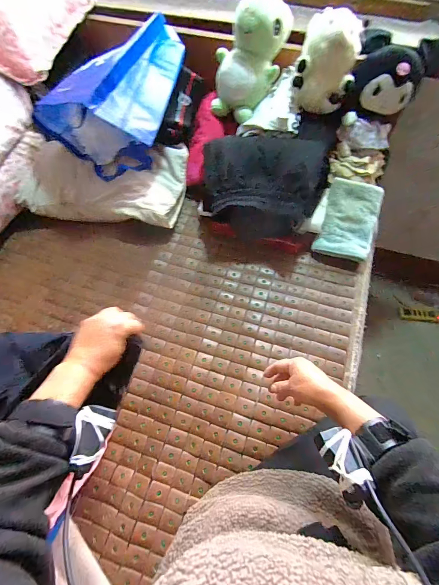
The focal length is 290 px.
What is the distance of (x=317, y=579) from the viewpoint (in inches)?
8.57

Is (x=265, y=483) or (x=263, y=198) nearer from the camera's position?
(x=265, y=483)

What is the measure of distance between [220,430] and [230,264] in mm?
378

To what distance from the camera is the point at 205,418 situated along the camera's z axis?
58.1cm

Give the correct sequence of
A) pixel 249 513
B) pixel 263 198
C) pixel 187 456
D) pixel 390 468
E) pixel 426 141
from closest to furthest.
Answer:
pixel 390 468
pixel 249 513
pixel 187 456
pixel 263 198
pixel 426 141

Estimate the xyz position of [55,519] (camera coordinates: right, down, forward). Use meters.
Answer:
(-0.265, 0.367, 0.477)

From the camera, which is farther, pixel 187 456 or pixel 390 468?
pixel 187 456

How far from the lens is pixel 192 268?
2.409ft

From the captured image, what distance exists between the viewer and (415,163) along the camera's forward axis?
1.174 meters

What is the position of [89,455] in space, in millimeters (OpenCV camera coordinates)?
(-145, 181, 327)

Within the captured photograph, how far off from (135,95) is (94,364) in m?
0.613

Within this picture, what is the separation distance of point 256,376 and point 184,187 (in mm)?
521

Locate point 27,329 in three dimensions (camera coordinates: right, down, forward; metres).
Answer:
(-0.453, 0.086, 0.692)

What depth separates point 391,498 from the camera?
0.296 metres

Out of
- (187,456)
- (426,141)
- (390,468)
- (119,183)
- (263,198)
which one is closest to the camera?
(390,468)

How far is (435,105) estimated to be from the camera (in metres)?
0.994

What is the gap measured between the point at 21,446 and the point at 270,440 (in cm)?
40.9

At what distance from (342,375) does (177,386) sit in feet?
1.114

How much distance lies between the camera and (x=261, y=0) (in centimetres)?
62.8

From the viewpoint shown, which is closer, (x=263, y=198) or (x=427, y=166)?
(x=263, y=198)

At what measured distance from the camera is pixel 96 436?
33.9 cm

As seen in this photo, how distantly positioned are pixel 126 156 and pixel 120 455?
0.668m

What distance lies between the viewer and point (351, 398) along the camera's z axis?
384mm
